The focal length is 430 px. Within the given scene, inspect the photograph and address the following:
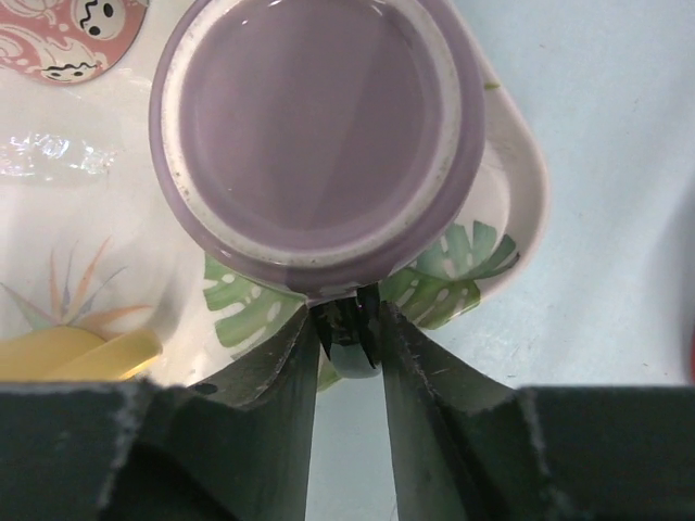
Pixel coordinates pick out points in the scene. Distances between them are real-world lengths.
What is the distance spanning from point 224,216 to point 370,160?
1.66 inches

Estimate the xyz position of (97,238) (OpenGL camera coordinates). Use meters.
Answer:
(-0.121, 0.012, -0.200)

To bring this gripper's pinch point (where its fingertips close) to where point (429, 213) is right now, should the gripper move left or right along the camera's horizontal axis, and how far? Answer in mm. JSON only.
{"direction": "right", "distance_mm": 21}

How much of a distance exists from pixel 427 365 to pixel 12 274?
0.724ft

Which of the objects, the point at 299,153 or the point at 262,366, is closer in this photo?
the point at 262,366

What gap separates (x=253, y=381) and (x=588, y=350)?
0.493 feet

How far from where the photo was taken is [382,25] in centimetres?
11.0

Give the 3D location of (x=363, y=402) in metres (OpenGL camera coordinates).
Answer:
(0.005, -0.062, -0.190)

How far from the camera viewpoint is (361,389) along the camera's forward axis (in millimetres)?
190

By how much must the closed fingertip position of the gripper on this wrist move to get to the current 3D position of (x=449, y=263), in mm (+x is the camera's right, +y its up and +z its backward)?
(42, 17, -29)

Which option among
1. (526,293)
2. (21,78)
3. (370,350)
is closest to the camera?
(370,350)

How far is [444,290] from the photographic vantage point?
6.98 inches

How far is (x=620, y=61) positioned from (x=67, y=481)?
0.691 feet

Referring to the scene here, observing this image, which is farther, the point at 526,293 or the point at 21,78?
the point at 21,78

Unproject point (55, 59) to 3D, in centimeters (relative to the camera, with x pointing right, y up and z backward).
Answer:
(-12.2, 8.4, -17.3)

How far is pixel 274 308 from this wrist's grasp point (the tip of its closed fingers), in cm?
5.3

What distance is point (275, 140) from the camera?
115 mm

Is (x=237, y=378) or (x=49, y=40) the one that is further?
(x=49, y=40)

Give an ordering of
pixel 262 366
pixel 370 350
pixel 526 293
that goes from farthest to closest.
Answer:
1. pixel 526 293
2. pixel 370 350
3. pixel 262 366

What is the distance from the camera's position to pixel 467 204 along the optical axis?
0.579 feet

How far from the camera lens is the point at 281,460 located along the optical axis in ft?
0.235

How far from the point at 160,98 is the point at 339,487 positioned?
0.571ft

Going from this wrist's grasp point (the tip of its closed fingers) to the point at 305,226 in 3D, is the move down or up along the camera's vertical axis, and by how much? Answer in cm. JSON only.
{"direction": "up", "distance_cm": 2.7}

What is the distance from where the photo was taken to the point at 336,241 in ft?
0.368

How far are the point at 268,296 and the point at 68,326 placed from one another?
103 mm

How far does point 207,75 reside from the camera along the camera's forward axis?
0.115 m

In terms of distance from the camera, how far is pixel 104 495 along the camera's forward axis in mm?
29
